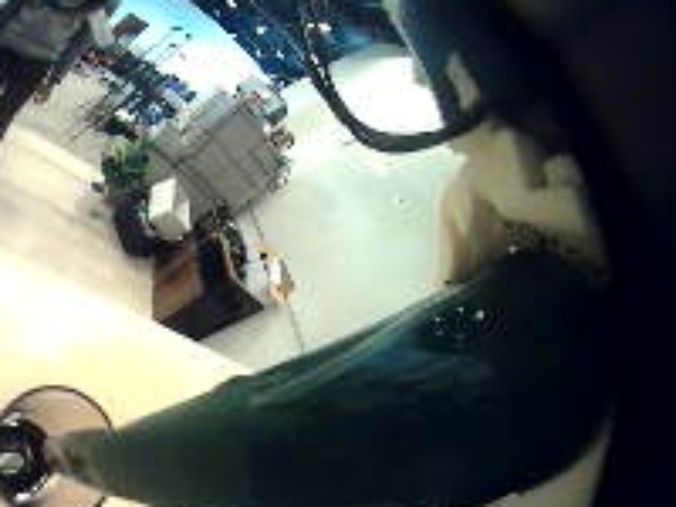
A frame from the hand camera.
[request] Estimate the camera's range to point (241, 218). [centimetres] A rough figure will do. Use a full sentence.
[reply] From where the picture was taken, point (241, 218) is about 240 centimetres away.
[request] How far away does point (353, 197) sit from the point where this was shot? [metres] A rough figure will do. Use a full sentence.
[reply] The distance from the camera to point (353, 197) is 2.17 metres.
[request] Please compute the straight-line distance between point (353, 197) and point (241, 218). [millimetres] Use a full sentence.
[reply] The actual distance between point (353, 197) and point (241, 218) is close to 1006 millimetres.
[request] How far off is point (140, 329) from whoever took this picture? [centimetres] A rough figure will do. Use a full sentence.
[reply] In camera coordinates, point (140, 329) has a depth of 48 centimetres.
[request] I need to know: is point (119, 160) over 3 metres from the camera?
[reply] no
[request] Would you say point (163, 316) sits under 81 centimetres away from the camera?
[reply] no
